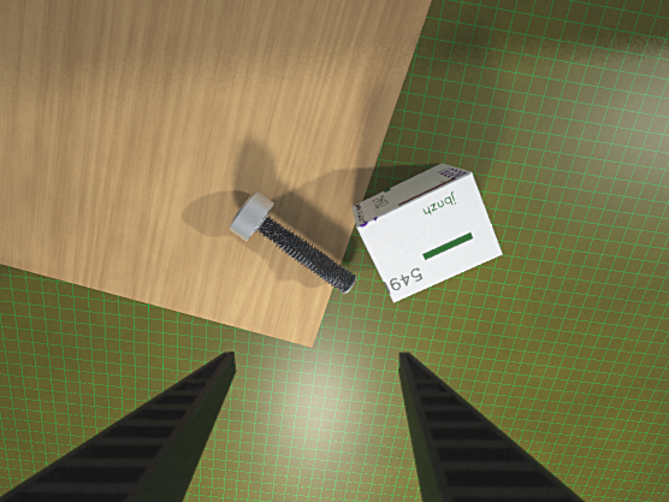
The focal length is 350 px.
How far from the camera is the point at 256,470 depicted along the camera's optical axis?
1.036ft

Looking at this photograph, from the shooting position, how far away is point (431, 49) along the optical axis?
208mm

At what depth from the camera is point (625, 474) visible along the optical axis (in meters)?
0.32

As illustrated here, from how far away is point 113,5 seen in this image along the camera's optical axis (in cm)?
20.1

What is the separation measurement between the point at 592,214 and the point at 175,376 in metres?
0.33

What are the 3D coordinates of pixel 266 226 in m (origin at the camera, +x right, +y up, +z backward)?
(-0.043, 0.016, -0.223)

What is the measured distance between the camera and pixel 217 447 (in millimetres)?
308

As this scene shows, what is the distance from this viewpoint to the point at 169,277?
25.6 centimetres

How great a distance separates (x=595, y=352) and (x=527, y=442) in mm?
98

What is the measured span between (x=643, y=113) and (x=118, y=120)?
338 mm

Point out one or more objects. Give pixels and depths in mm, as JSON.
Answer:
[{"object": "box", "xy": [426, 230], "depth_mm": 188}, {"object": "bolt", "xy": [289, 242], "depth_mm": 226}]

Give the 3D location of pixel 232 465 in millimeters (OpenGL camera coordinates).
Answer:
(-88, -185, -314)

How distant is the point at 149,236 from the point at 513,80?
26.2 centimetres

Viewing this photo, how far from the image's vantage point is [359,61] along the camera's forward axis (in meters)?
0.21

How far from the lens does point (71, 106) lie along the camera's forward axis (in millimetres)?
219
